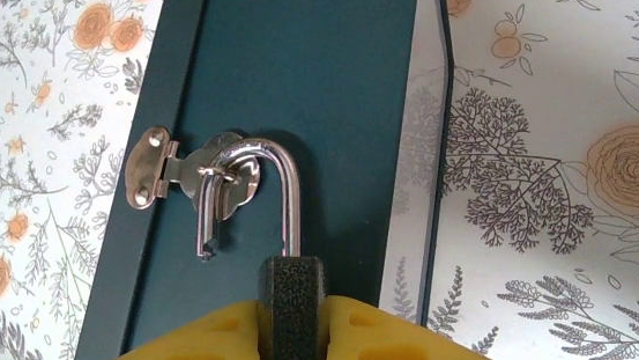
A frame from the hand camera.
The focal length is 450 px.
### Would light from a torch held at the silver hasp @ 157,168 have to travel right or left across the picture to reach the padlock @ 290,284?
right

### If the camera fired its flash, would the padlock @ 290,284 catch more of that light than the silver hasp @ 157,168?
yes

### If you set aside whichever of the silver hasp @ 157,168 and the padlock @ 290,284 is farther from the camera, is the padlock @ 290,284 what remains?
yes

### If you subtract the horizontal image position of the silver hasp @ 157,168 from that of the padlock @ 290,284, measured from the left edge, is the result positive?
yes

